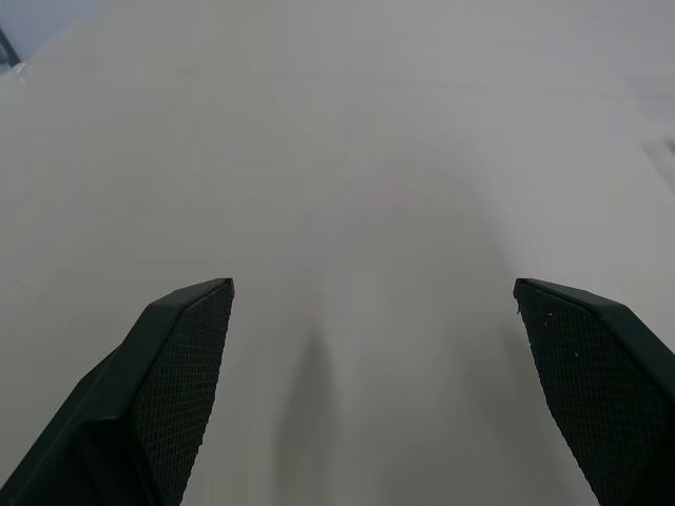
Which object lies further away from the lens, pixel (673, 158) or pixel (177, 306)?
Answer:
In terms of distance to the camera, between pixel (673, 158) and pixel (177, 306) the larger belongs to pixel (673, 158).
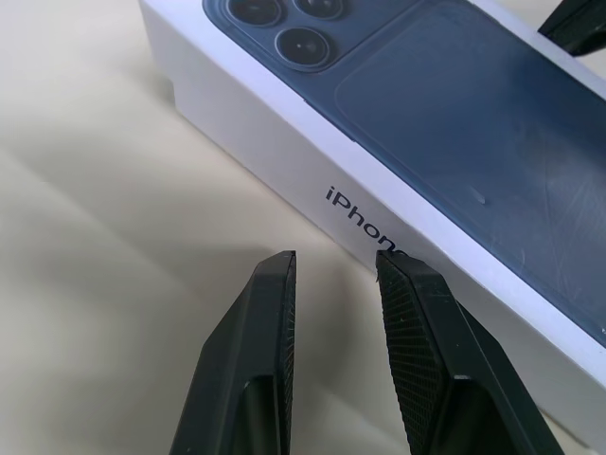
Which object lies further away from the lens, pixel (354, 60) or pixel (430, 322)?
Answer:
In terms of distance to the camera, between pixel (354, 60) and pixel (430, 322) the larger belongs to pixel (354, 60).
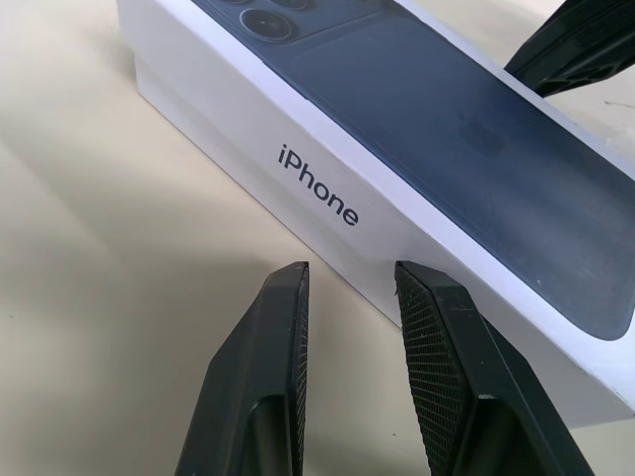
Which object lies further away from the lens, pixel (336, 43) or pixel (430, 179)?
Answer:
In terms of distance to the camera, between pixel (336, 43) and pixel (430, 179) the larger belongs to pixel (336, 43).
